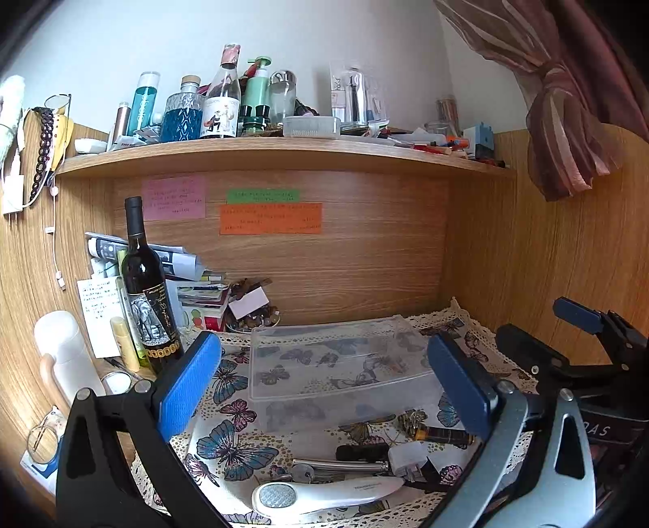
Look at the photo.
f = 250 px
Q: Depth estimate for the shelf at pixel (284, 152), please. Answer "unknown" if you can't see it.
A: That's 28.2 centimeters.
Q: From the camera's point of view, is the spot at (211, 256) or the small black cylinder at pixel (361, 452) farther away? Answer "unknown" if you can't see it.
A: The spot at (211, 256) is more distant.
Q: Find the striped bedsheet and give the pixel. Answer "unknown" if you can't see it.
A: unknown
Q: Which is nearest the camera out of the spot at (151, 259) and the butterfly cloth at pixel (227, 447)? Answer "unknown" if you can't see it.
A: It's the butterfly cloth at pixel (227, 447).
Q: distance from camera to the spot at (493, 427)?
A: 4.8 centimeters or so.
